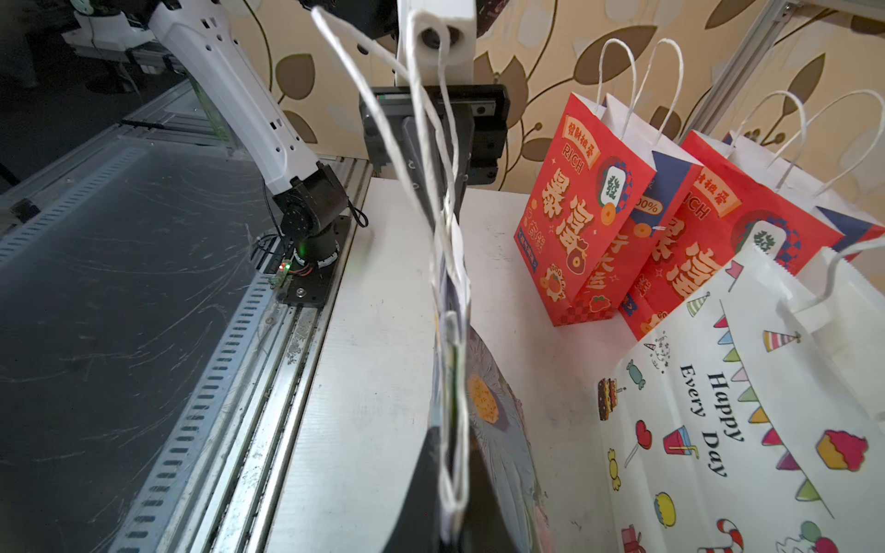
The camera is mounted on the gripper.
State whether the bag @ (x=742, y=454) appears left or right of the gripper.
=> Hmm, right.
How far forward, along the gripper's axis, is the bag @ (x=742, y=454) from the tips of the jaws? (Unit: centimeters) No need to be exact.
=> Estimated 8 cm.
